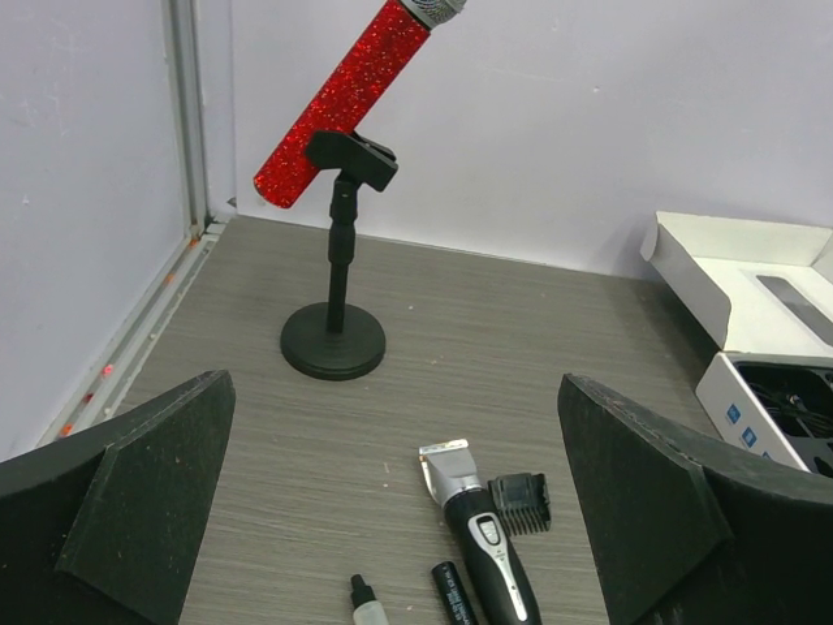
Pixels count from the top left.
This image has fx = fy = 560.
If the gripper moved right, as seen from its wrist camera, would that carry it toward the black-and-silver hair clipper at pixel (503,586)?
Yes

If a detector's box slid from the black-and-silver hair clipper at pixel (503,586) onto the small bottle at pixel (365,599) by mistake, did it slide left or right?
Left

